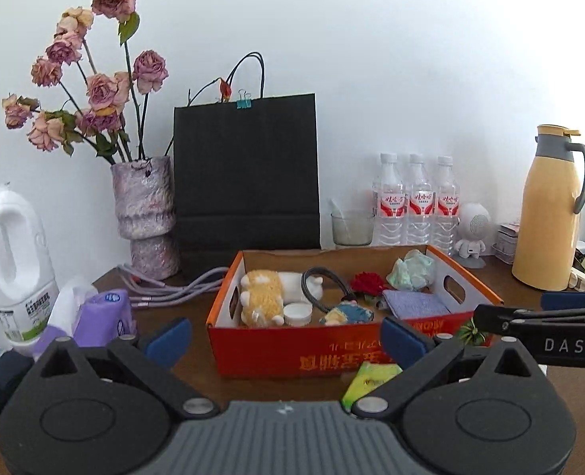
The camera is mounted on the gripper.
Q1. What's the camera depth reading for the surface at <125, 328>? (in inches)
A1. Roughly 12.2 inches

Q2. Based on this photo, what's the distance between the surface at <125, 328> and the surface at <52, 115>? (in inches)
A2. Roughly 15.1 inches

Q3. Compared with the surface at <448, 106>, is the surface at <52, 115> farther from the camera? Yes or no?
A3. No

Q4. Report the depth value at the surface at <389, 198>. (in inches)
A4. Roughly 21.3 inches

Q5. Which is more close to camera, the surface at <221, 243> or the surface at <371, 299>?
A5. The surface at <371, 299>

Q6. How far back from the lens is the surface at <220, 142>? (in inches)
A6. Roughly 18.7 inches

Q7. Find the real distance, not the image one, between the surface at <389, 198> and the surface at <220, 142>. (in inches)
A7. Roughly 12.8 inches

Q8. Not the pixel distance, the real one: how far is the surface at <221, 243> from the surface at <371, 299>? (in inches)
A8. Roughly 10.7 inches

